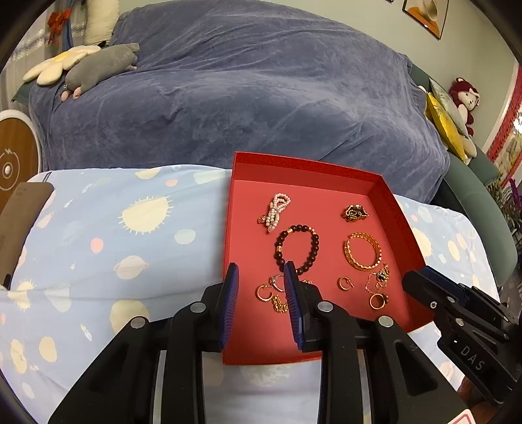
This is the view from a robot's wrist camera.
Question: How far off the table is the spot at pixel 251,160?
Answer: It's 0.04 metres up.

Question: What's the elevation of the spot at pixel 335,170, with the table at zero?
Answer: It's 0.04 metres up.

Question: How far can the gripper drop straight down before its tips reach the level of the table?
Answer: The tips are 0.07 metres up.

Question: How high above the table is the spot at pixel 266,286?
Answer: It's 0.00 metres up.

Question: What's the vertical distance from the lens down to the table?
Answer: The camera is at 0.20 metres.

